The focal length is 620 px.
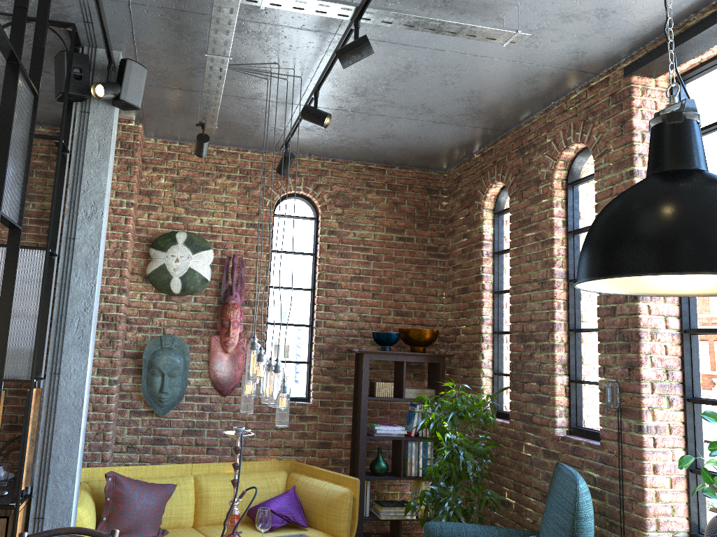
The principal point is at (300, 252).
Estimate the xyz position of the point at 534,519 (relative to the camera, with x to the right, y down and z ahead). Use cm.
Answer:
(147, 167, 385)

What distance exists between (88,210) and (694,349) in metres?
3.29

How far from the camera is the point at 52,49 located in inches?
144

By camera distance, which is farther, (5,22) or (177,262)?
(177,262)

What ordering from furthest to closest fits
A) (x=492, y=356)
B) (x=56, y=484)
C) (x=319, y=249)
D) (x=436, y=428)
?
(x=319, y=249) > (x=492, y=356) > (x=436, y=428) > (x=56, y=484)

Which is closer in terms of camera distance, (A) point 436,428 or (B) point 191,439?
(A) point 436,428

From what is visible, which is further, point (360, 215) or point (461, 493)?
point (360, 215)

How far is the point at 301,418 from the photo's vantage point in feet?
16.5

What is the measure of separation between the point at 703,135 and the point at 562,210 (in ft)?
3.08

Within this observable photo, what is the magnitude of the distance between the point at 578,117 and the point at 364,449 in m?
2.82

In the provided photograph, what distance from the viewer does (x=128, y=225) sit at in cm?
463

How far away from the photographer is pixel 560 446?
12.0ft

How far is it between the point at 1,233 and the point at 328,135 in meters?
2.66

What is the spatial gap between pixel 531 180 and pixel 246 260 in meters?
2.29

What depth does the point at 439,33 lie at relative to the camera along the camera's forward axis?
9.75 feet

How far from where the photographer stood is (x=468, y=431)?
4780 millimetres

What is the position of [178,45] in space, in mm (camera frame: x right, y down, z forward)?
(-692, -1183, 3513)

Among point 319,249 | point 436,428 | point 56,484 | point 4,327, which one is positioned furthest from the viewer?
point 319,249

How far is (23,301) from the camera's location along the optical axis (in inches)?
122

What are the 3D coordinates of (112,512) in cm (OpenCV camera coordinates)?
(-118, 164, 389)

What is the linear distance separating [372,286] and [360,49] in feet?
9.32

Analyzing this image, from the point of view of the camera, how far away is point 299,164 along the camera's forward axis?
5.34 meters

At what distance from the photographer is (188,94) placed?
13.8 feet
